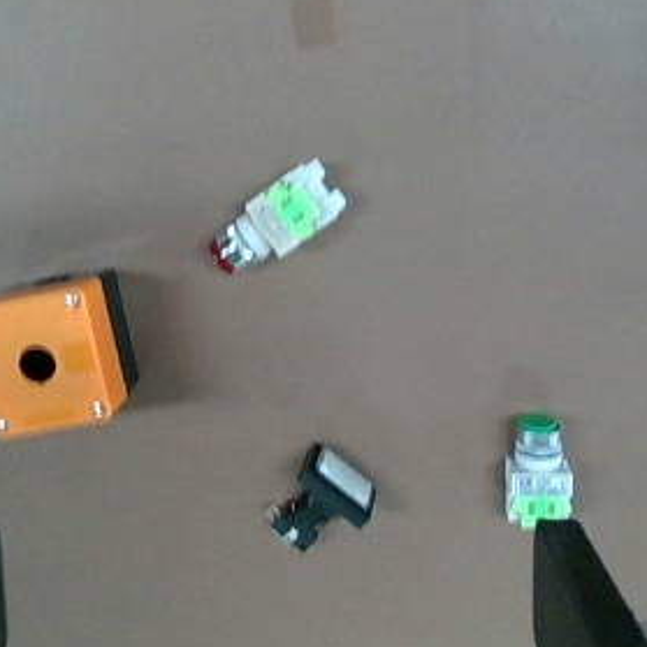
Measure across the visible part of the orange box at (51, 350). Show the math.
True size: about 8.4 cm
Edges: (37, 284), (69, 428)
Size in the image = sqrt((69 - 37)^2 + (428 - 284)^2) = 148 px
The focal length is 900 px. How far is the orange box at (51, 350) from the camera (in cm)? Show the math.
Depth = focal length * true size / size in the image = 900 * 8.4 / 148 = 51.1 cm
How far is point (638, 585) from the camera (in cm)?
57.4
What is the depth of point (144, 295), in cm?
56.1
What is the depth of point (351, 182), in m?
0.547
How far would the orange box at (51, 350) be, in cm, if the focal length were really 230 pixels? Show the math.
Depth = focal length * true size / size in the image = 230 * 8.4 / 148 = 13.1 cm
